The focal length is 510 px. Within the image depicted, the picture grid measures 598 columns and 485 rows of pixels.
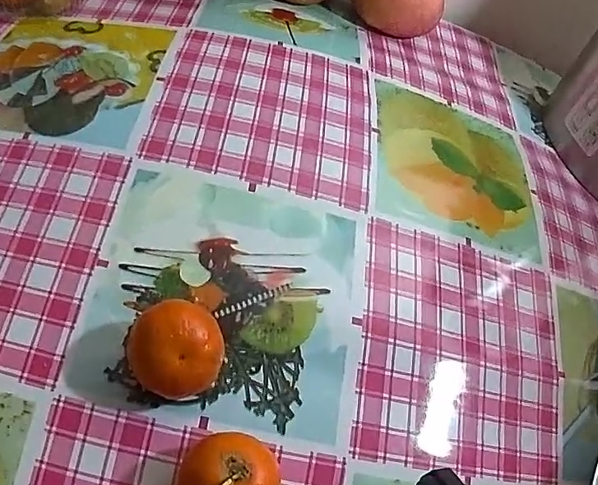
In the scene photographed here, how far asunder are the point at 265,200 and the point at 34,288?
0.117 meters

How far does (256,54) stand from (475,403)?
238 mm

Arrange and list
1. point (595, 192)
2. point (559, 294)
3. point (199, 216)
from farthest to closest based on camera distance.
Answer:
point (595, 192) → point (559, 294) → point (199, 216)

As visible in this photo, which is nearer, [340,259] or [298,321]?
[298,321]

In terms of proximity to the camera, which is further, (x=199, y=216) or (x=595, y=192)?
(x=595, y=192)

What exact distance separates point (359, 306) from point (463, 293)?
2.44 inches

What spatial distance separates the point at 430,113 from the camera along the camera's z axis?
0.322 metres

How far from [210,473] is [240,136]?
17.5 cm

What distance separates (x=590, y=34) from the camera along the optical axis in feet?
1.301

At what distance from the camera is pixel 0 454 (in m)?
0.155

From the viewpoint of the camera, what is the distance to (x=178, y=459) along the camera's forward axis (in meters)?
0.175

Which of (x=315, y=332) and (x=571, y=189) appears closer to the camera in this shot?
(x=315, y=332)

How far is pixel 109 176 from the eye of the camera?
234mm

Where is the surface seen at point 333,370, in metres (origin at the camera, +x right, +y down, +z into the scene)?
(0.016, 0.054, 0.212)

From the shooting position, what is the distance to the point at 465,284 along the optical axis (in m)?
0.257

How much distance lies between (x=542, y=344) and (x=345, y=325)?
0.119 metres

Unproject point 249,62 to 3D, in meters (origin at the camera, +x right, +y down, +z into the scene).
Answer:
(-0.027, -0.113, 0.301)

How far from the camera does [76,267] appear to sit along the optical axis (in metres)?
0.205

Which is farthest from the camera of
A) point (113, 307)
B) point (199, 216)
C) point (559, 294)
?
point (559, 294)

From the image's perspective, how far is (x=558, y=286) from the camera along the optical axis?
278mm

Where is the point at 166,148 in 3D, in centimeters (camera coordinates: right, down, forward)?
(-6.6, -4.9, 25.0)

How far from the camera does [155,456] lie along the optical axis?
0.173 metres

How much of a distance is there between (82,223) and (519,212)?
0.251 metres
